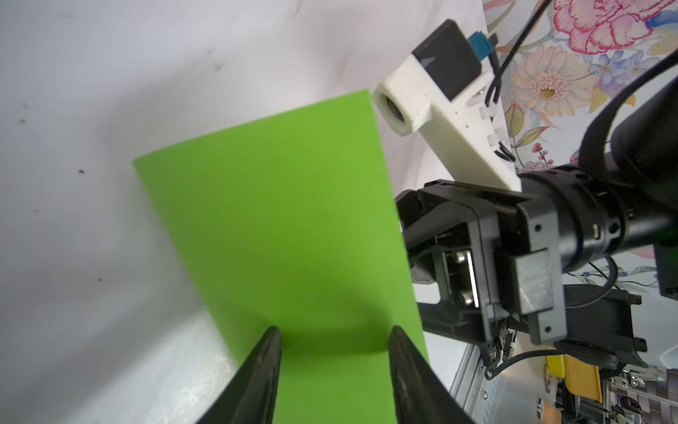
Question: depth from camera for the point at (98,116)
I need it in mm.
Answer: approx. 96 mm

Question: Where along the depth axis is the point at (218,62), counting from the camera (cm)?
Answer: approx. 12.7 cm

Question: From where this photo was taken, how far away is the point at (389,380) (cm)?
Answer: approx. 9.6 cm

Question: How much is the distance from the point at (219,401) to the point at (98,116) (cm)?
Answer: approx. 11.1 cm

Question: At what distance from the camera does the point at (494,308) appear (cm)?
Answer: approx. 11.7 cm

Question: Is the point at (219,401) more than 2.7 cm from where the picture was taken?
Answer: yes

